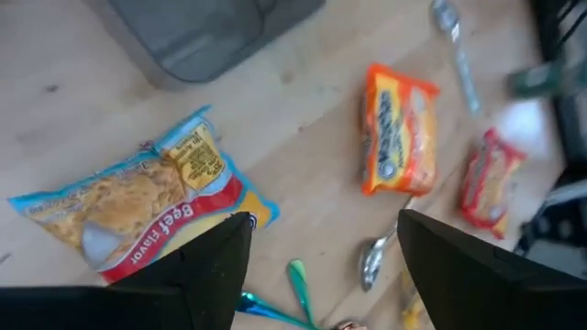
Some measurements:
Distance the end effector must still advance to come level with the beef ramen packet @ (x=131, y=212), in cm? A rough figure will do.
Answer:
7 centimetres.
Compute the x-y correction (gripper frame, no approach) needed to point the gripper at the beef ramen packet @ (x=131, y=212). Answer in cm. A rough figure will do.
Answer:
11 centimetres left and 3 centimetres down.
